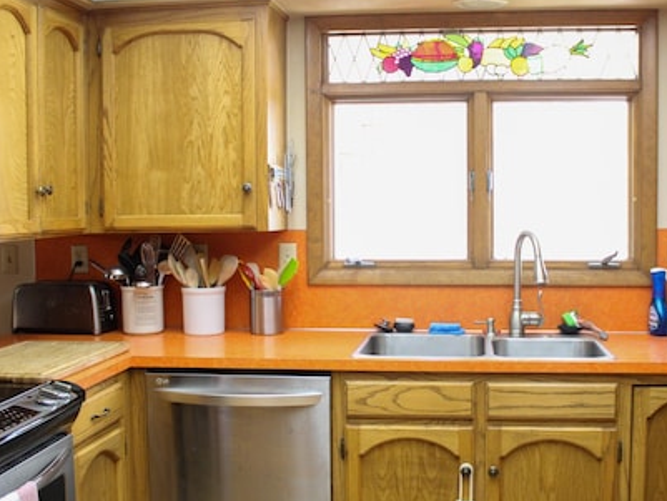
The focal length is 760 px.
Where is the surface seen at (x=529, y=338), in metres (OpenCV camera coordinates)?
(0.70, 0.31, 2.65)

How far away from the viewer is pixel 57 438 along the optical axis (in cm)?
197

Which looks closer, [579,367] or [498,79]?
[579,367]

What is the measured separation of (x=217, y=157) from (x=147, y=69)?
405 millimetres

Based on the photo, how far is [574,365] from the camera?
221 cm

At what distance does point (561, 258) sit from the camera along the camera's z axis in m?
2.83

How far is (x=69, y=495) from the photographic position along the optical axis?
6.60 feet

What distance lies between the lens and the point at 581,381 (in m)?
2.23

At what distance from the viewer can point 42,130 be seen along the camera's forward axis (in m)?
2.51

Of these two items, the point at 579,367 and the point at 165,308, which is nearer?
the point at 579,367

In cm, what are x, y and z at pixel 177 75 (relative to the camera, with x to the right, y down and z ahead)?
(-54, -61, 270)

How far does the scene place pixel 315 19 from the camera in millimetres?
2910

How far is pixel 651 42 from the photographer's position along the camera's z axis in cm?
271

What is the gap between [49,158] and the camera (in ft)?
8.40

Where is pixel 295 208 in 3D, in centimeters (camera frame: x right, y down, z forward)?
(-15, -16, 296)

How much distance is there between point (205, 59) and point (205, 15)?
148 mm

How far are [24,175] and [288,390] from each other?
106 cm

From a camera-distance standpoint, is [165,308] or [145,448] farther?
[165,308]

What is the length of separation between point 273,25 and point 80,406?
147 centimetres

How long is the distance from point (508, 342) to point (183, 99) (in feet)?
4.67

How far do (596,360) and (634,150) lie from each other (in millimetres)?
960
